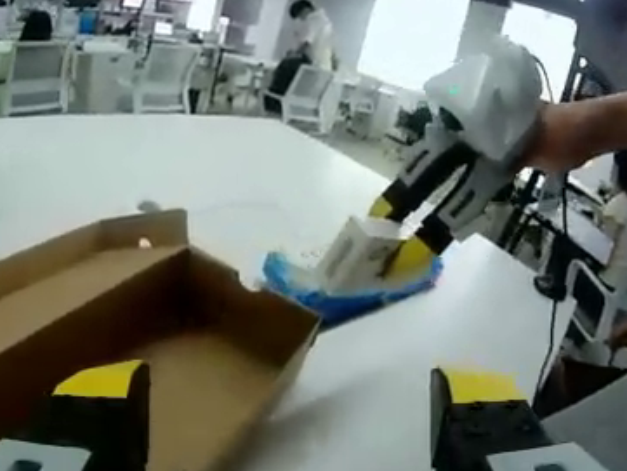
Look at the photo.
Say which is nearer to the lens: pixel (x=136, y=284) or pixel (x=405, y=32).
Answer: In the comparison between pixel (x=136, y=284) and pixel (x=405, y=32), the closer to the camera is pixel (x=136, y=284).
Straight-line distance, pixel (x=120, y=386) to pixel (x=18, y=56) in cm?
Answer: Going straight from pixel (x=120, y=386) to pixel (x=18, y=56) covers 264.6 cm.
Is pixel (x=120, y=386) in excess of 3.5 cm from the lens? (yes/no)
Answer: Yes.
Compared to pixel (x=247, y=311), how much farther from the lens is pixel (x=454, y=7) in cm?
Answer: Seen from the camera, pixel (x=454, y=7) lies further off than pixel (x=247, y=311) by about 417.4 cm.
